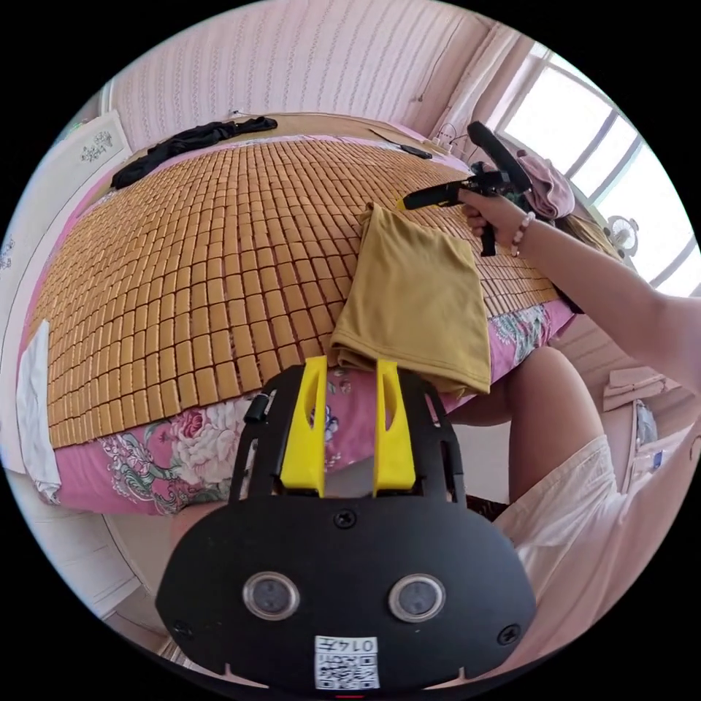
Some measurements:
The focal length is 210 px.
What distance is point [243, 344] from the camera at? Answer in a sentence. In this image, the depth of point [243, 344] is roughly 21.7 cm.
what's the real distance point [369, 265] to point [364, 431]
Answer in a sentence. The vector from point [369, 265] to point [364, 431] has a length of 23.6 cm.
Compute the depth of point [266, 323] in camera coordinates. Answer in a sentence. The depth of point [266, 323] is 23.3 cm.
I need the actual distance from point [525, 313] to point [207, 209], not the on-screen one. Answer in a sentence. A string stretched from point [525, 313] to point [207, 209] would measure 73.5 cm.
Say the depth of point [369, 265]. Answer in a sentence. The z-distance from the camera to point [369, 265] is 29.5 cm.
